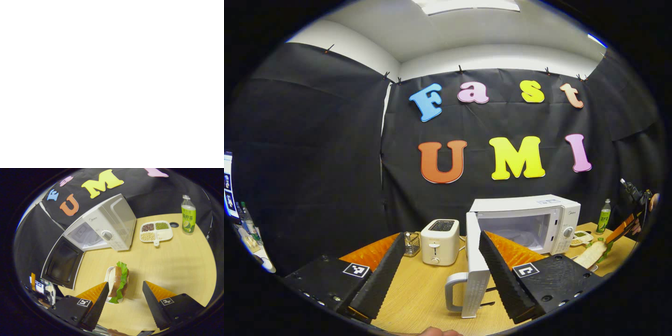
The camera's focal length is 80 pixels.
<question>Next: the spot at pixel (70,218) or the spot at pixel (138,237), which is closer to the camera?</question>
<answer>The spot at pixel (138,237).</answer>
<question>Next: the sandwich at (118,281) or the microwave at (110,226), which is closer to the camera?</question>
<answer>The sandwich.</answer>
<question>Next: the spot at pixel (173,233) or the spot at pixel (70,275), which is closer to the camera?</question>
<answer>The spot at pixel (173,233).</answer>
